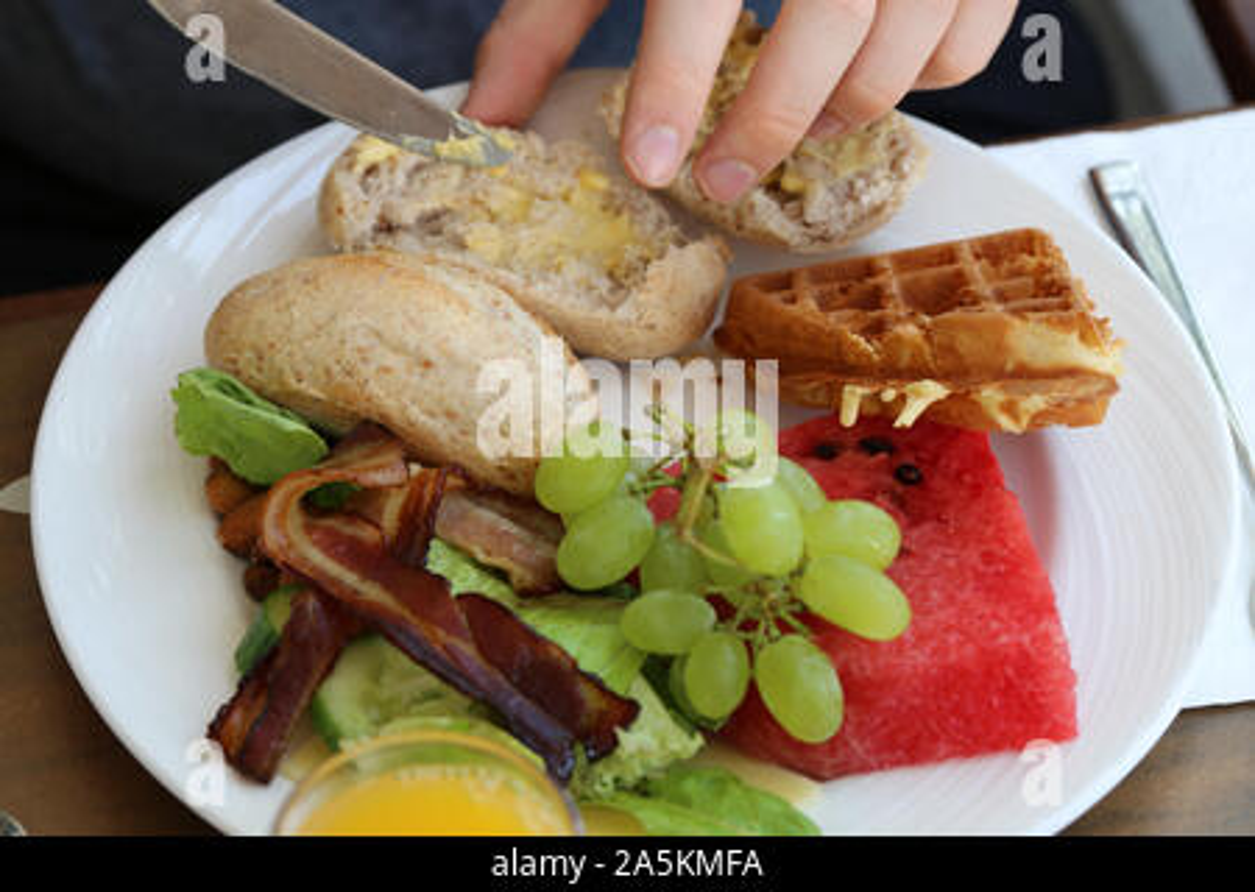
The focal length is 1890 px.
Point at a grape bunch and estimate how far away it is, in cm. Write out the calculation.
Pixel: (726, 564)
Opposite edges: (559, 455), (888, 639)
Apparent size = √((888 - 559)² + (639 - 455)²) = 377 px
Physical size ≈ 7.9 cm
Distance from the camera = focal length × physical size / apparent size = 1890 × 7.9 / 377 = 39.6 cm
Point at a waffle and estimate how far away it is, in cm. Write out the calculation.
Pixel: (935, 335)
Opposite edges: (723, 321), (1119, 347)
Apparent size = √((1119 - 723)² + (347 - 321)²) = 397 px
Physical size ≈ 9.5 cm
Distance from the camera = focal length × physical size / apparent size = 1890 × 9.5 / 397 = 45.2 cm
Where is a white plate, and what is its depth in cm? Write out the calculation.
Pixel: (1072, 491)
Opposite edges: (34, 466), (1231, 525)
Apparent size = √((1231 - 34)² + (525 - 466)²) = 1198 px
Physical size ≈ 27.5 cm
Distance from the camera = focal length × physical size / apparent size = 1890 × 27.5 / 1198 = 43.4 cm
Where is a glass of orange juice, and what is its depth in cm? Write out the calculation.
Pixel: (430, 790)
Opposite edges: (294, 793), (564, 793)
Apparent size = 564 - 294 = 270 px
Physical size ≈ 4.9 cm
Distance from the camera = focal length × physical size / apparent size = 1890 × 4.9 / 270 = 34.3 cm
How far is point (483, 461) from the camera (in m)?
0.425
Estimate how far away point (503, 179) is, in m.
0.497
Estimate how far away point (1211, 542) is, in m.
0.422
